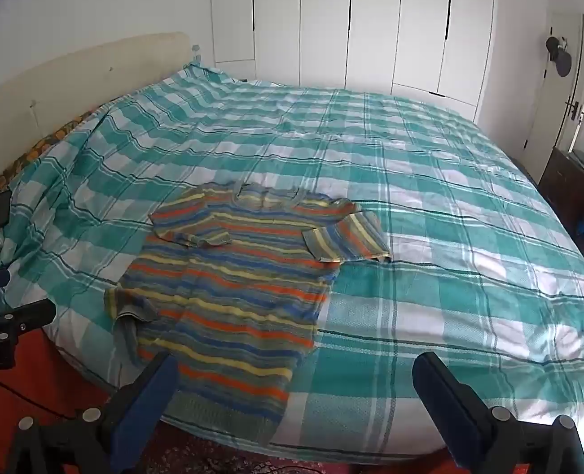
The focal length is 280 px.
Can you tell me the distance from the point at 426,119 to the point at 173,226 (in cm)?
121.5

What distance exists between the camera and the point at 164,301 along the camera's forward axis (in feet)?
1.252

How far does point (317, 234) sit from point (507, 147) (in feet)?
8.791

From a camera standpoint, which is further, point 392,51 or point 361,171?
point 392,51

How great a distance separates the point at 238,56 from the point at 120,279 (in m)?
2.348

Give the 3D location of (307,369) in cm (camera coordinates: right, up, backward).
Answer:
(1.8, -15.8, -30.4)

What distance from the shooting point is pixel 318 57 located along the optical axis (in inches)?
76.66

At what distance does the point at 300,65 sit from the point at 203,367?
2383 millimetres

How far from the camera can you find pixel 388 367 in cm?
30.3

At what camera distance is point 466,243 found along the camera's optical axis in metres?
0.487

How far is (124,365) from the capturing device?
29.5 cm

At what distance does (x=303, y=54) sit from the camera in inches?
77.13

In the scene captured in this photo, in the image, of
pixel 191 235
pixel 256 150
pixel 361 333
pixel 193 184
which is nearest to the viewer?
pixel 361 333

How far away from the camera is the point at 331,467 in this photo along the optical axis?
529 mm

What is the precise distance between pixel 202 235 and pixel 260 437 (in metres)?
0.378

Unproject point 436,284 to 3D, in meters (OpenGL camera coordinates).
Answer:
(0.240, -0.073, -0.412)

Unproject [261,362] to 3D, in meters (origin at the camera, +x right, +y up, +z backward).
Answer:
(-0.036, -0.145, -0.297)

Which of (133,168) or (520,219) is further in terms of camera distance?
(133,168)

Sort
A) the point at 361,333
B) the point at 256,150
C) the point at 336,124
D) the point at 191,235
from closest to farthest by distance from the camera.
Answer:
the point at 361,333, the point at 191,235, the point at 256,150, the point at 336,124

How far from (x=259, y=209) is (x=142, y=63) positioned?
1.198m

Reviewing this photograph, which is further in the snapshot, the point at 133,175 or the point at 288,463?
the point at 133,175

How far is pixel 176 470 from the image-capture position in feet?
1.639

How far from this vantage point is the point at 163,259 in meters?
0.461
